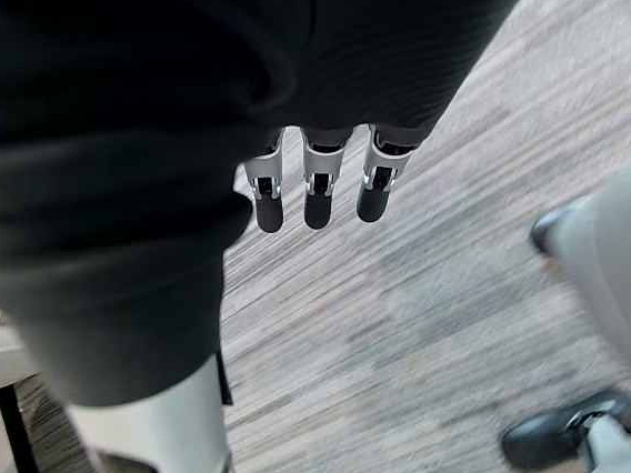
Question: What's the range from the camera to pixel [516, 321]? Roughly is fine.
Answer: 505mm

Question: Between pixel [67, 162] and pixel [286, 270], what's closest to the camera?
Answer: pixel [67, 162]

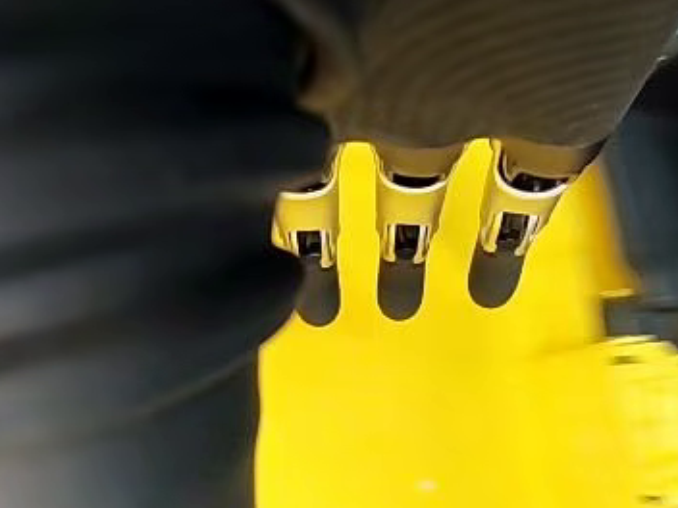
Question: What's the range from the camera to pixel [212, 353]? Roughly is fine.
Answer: 60mm

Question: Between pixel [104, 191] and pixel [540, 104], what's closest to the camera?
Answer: pixel [104, 191]

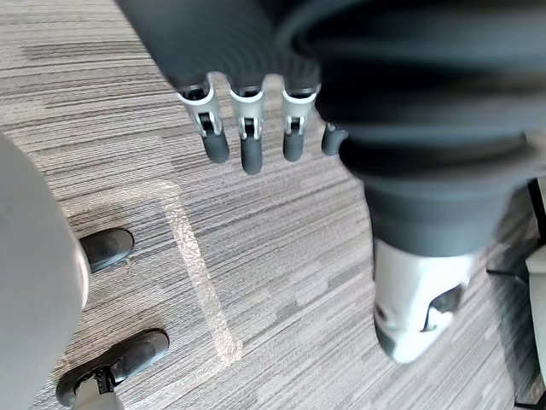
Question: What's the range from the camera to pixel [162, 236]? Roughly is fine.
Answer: 544mm

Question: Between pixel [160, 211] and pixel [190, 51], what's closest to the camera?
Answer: pixel [190, 51]

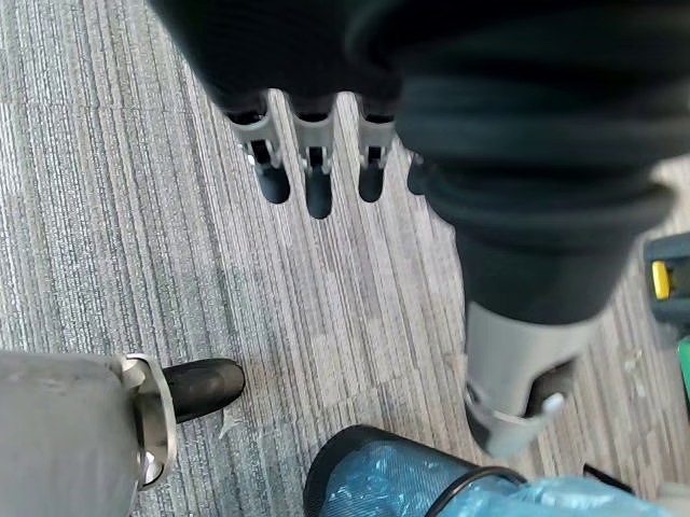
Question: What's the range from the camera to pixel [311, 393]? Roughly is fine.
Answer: 496mm

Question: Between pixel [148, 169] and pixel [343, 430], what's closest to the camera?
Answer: pixel [148, 169]

